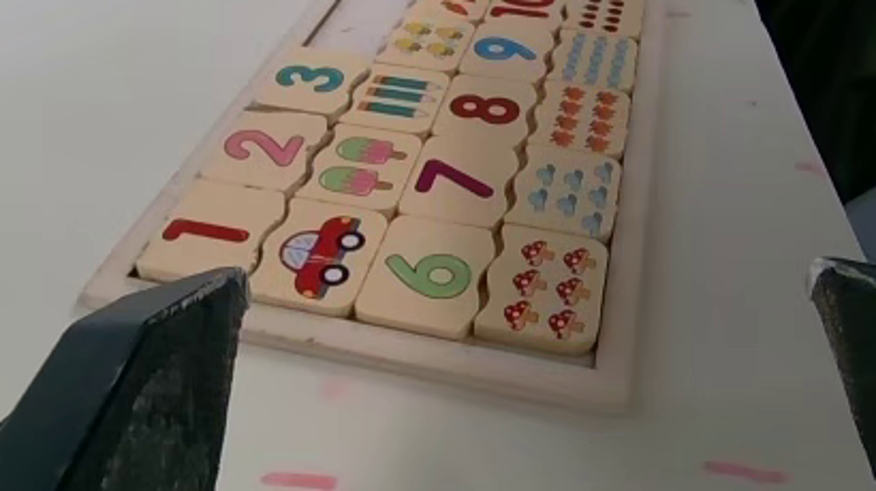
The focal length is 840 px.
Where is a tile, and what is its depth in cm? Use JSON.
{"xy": [421, 289], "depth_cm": 20.4}
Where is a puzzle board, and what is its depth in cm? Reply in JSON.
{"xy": [421, 184], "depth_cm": 23.4}
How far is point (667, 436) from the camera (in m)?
0.179
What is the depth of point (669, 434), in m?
0.179
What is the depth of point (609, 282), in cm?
21.0
